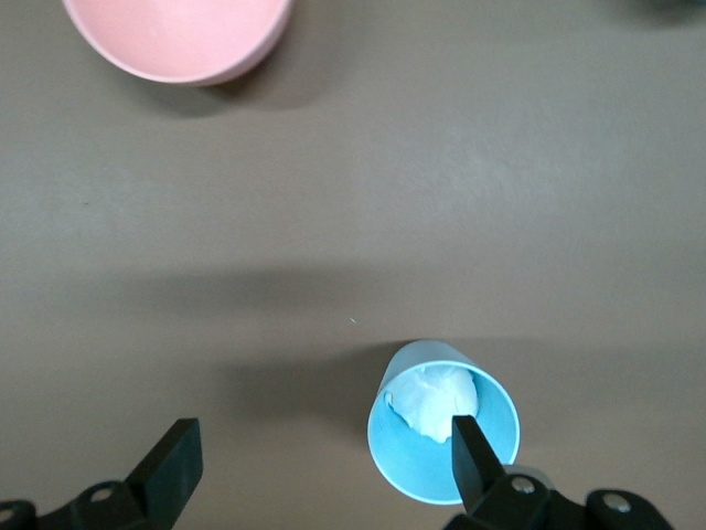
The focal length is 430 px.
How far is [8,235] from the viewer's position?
1.004 ft

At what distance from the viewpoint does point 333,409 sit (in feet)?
0.979

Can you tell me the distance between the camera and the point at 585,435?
28.7cm

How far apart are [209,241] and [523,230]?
0.212m

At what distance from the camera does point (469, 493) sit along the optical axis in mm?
124

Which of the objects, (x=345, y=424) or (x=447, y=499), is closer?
(x=447, y=499)

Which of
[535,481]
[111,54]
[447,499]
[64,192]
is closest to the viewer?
[535,481]

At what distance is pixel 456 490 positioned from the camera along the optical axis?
0.735 feet

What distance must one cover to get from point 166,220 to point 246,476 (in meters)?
0.192

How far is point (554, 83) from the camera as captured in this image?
270mm

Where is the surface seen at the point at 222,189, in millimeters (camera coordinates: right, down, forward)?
(-91, -53, 291)

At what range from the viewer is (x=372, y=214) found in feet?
0.936

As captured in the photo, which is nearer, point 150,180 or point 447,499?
point 447,499

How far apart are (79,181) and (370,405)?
0.258 metres

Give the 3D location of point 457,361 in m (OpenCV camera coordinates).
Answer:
(0.053, 0.050, 0.224)

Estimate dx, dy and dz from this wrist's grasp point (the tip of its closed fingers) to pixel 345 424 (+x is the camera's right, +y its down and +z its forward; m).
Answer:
(0.004, 0.051, 0.135)

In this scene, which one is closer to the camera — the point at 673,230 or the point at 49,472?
the point at 673,230

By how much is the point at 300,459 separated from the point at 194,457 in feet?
0.578

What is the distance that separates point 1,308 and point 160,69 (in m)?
0.213

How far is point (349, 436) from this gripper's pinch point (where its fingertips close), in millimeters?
148

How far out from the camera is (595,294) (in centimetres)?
27.9

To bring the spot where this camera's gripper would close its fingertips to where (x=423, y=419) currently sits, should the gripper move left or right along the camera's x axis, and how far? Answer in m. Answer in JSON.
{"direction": "right", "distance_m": 0.052}

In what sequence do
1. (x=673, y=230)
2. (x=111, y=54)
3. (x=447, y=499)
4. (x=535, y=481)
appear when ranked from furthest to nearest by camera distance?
1. (x=673, y=230)
2. (x=111, y=54)
3. (x=447, y=499)
4. (x=535, y=481)

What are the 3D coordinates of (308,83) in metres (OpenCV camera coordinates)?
(-0.031, -0.121, 0.281)

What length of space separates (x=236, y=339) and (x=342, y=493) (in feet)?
0.437

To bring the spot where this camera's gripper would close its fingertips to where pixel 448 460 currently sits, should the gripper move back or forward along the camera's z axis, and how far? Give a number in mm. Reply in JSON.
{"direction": "forward", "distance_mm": 83}

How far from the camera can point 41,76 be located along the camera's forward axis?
0.294 metres
